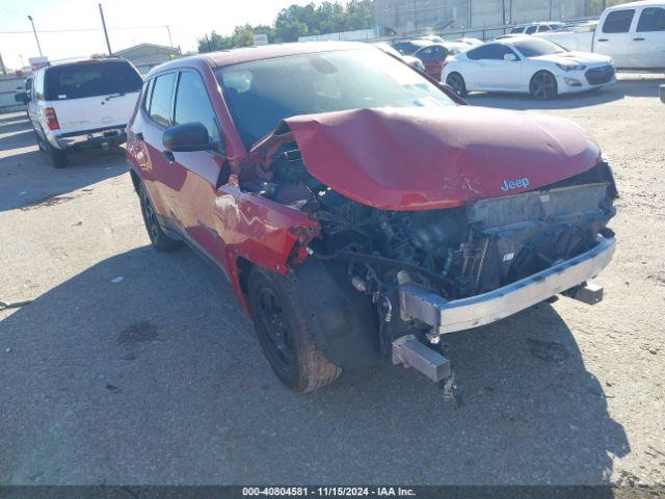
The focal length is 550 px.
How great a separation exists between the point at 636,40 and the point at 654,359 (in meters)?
14.3

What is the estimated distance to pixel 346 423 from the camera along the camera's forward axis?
3.07 metres

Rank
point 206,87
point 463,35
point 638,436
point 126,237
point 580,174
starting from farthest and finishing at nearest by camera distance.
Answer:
point 463,35 > point 126,237 > point 206,87 > point 580,174 > point 638,436

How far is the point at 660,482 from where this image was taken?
8.12 ft

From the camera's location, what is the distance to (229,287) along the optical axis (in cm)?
493

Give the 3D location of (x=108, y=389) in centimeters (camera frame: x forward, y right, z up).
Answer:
(362, -146, -91)

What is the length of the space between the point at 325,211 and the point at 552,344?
182 centimetres

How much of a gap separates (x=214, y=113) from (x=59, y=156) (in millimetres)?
9829

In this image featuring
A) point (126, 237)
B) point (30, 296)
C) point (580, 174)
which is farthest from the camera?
point (126, 237)

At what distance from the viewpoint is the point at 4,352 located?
426 cm

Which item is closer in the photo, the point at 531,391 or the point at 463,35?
the point at 531,391

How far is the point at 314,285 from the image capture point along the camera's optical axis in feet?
9.29

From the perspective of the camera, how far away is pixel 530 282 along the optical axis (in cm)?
274

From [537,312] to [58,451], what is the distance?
3185mm

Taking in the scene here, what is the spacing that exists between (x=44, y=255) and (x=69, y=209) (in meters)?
2.26

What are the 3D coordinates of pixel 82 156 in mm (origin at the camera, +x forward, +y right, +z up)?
(14062, -6333, 2357)

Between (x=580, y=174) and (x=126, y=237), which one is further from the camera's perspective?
(x=126, y=237)

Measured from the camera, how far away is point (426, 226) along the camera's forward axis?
2912mm

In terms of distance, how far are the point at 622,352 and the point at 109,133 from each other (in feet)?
35.3

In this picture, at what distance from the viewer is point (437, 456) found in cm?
276

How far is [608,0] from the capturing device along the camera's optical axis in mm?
61469

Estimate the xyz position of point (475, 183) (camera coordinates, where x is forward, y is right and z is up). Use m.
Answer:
(2.73, 0.70, 0.32)
